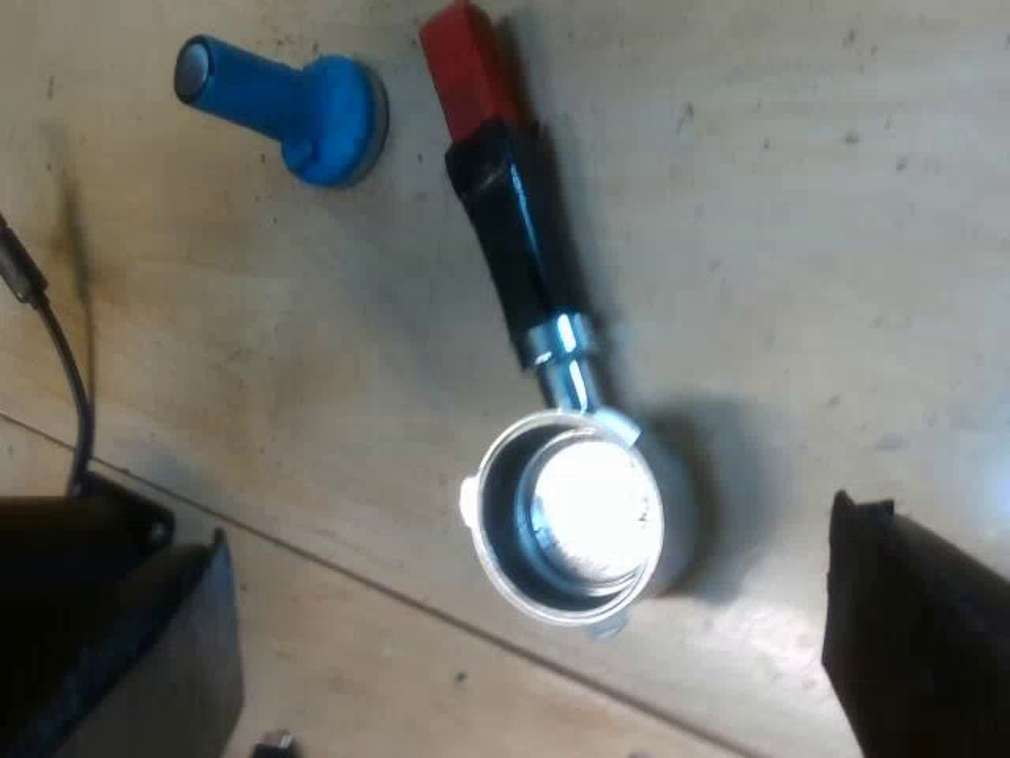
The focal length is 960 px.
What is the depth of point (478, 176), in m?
0.308
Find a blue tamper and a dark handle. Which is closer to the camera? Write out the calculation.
Blue tamper: pixel (308, 103), depth ≈ 36.0 cm
Dark handle: pixel (521, 237), depth ≈ 30.1 cm
Compare the depths: 30.1 < 36.0
Closer to the camera: dark handle
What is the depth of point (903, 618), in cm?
9.4
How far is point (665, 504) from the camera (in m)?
0.250
